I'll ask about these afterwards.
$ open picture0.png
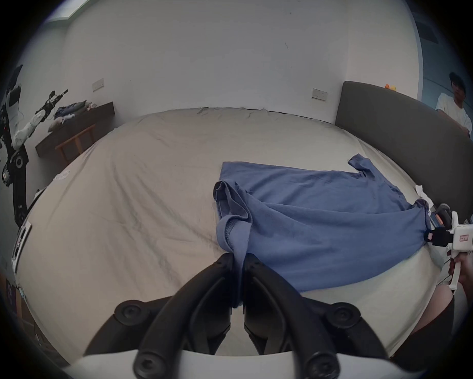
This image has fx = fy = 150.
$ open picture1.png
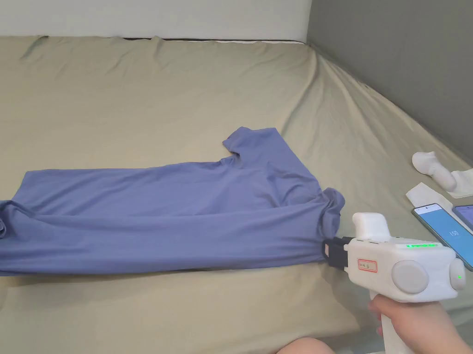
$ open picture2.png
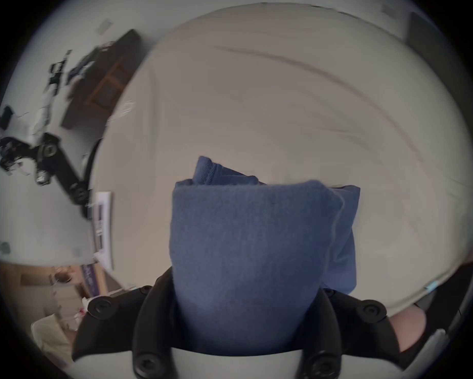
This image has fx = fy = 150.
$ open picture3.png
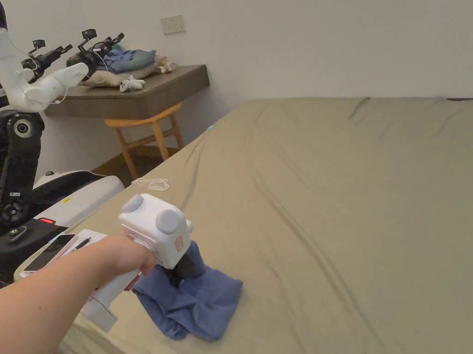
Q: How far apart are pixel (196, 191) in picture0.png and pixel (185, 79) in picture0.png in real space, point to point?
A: roughly 1162 mm
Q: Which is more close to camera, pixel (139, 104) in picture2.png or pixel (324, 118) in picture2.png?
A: pixel (324, 118) in picture2.png
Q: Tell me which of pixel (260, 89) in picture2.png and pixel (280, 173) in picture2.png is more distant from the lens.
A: pixel (260, 89) in picture2.png
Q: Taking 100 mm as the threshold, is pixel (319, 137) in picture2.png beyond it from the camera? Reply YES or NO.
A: YES
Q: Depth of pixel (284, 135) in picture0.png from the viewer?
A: roughly 590 mm
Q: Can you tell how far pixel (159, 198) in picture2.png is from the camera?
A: roughly 228 mm
